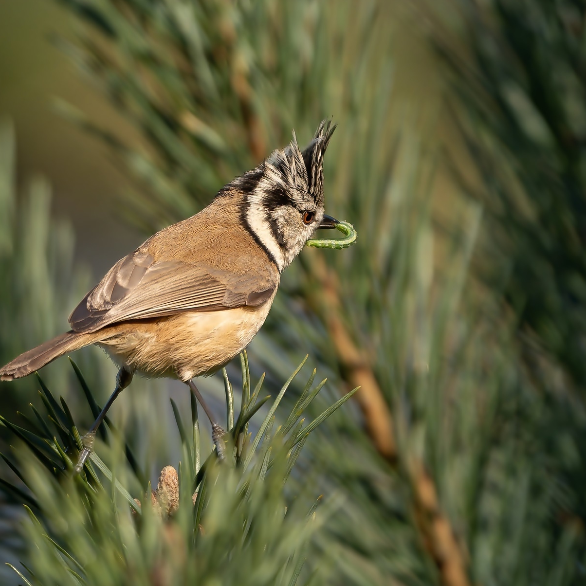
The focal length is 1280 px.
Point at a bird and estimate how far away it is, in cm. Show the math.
Pixel: (198, 281)
Opposite edges: (76, 466), (336, 125)
Span in the image = √((336 − 76)² + (466 − 125)²) = 429 px
True span ≈ 12.4 cm
Depth = focal length × true span / span in the image = 1280 × 12.4 / 429 = 37.0 cm
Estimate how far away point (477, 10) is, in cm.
29.9
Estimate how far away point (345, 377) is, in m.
0.28
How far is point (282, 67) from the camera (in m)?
0.28
